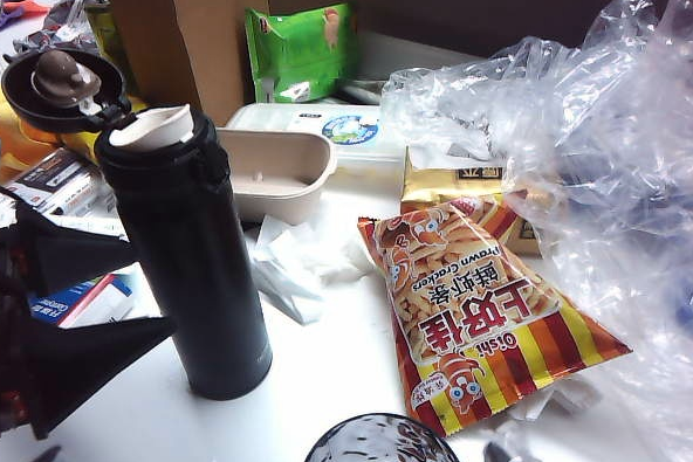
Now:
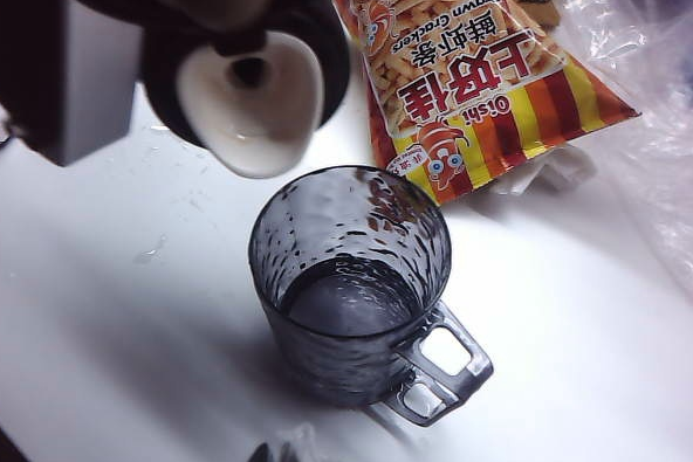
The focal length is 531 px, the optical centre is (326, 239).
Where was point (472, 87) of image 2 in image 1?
[482, 324]
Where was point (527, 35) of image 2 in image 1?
[525, 282]
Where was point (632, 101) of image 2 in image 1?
[624, 338]
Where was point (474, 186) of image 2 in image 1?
[493, 411]
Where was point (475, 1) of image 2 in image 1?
[479, 254]
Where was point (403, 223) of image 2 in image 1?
[428, 461]
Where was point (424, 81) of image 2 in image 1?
[441, 317]
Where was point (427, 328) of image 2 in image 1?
out of view
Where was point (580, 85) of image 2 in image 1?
[575, 325]
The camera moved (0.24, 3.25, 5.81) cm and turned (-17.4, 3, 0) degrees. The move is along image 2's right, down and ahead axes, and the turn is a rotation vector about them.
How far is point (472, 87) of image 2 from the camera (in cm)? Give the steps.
In image 1: (482, 324)
Lens distortion: small
Without the rotation = (482, 324) rotated by (17.4, -3, 0) degrees = (452, 161)
Disparity in y = 161 - 87 = 74 px
Pixels from centre = 161 - 239 = -78 px
Depth = (focal length * move down - pixels from centre * move ahead) / disparity = (531 * 3.25 - (-78) * 5.81) / 74 = (1725.75 - (-453.18)) / 74 = 2178.93 / 74 = 29.4 cm
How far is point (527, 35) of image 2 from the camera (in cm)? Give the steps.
In image 1: (525, 282)
Lens distortion: small
Without the rotation = (525, 282) rotated by (17.4, -3, 0) degrees = (498, 119)
Disparity in y = 119 - 35 = 84 px
Pixels from centre = 119 - 239 = -120 px
Depth = (focal length * move down - pixels from centre * move ahead) / disparity = (531 * 3.25 - (-120) * 5.81) / 84 = (1725.75 - (-697.2)) / 84 = 2422.95 / 84 = 28.8 cm
